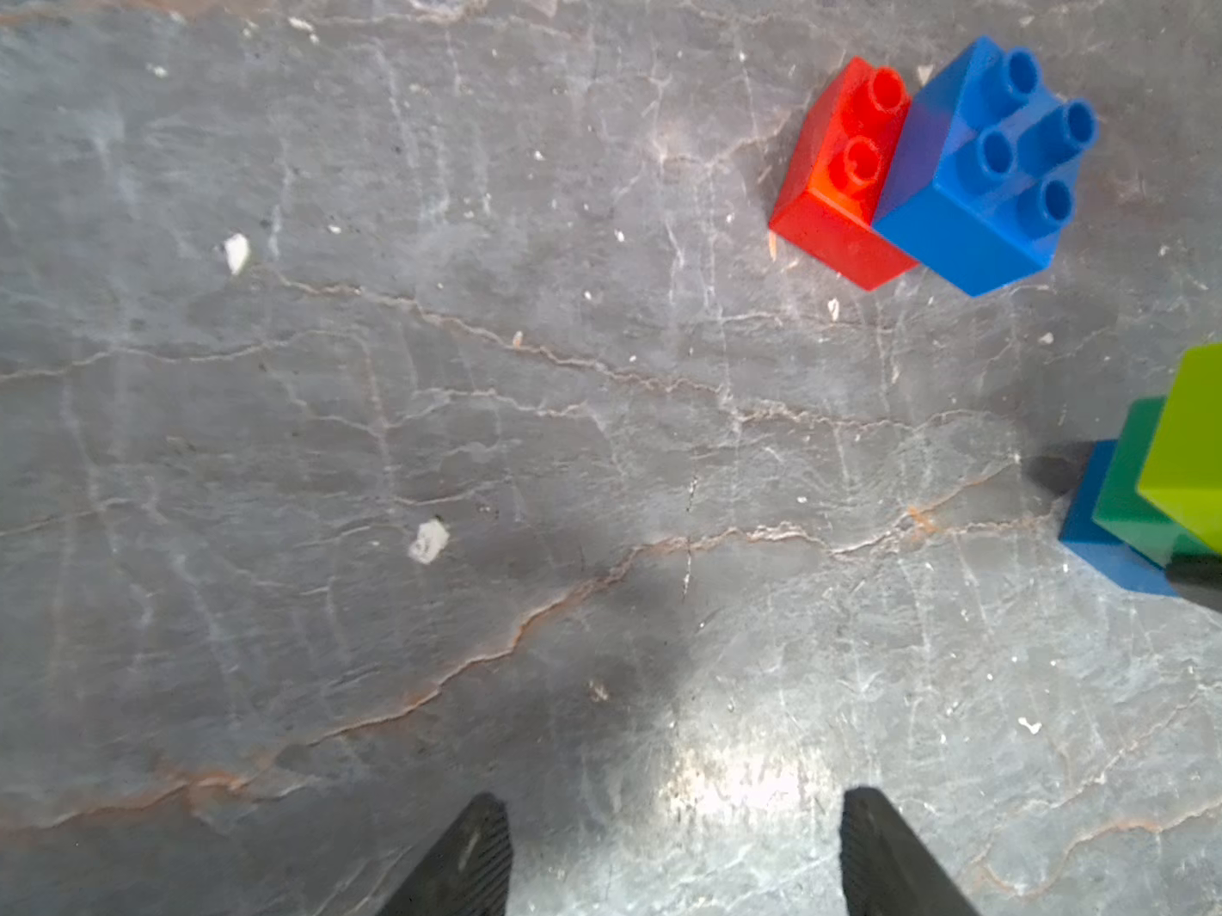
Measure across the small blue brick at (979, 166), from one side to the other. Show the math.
Actual size ≈ 3.5 cm
Edge pixels: (900, 139), (1074, 198)
Size in pixels = √((1074 − 900)² + (198 − 139)²) = 184 px
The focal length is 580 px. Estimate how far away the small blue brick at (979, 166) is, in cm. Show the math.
Depth = focal length × actual size / size in pixels = 580 × 3.5 / 184 = 11.0 cm
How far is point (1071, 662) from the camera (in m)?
0.169
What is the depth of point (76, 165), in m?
0.098
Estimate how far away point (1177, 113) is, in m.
0.185
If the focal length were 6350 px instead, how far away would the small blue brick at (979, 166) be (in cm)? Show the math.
Depth = focal length × actual size / size in pixels = 6350 × 3.5 / 184 = 120.8 cm
